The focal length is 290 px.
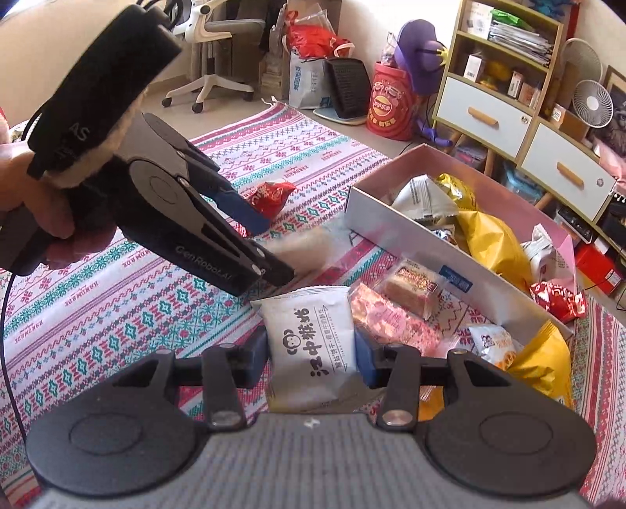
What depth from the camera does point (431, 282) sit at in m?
0.222

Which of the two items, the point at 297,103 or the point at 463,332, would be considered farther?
the point at 297,103

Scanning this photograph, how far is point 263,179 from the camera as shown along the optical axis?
33.4 cm

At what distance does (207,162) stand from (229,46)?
6.577ft

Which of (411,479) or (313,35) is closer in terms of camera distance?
(411,479)

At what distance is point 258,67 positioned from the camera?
1.545 meters

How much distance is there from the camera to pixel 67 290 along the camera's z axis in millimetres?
205

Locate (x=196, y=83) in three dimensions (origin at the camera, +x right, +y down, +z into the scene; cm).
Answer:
(-69.3, -111.8, 141.7)

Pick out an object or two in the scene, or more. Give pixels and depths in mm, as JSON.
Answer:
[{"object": "office chair", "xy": [234, 26], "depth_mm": 1114}, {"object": "white biscuit packet", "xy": [313, 344], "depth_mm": 132}, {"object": "blurred beige cake packet", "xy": [301, 248], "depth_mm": 237}, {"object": "pink packet", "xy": [391, 320], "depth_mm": 191}, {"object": "red candy packet", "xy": [271, 194], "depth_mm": 273}, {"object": "pink-and-white cardboard box", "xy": [395, 231], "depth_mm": 255}]

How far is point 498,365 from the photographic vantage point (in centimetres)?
17.7

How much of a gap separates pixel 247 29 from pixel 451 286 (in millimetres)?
1695

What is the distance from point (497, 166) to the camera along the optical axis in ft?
3.209

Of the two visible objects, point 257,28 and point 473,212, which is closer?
point 473,212

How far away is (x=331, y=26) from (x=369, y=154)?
1343 mm

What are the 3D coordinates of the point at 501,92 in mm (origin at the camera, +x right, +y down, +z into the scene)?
(751, -687, 804)

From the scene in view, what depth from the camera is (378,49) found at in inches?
47.24

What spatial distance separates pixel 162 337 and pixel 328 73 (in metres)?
1.403

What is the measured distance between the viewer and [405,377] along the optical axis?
0.075 meters
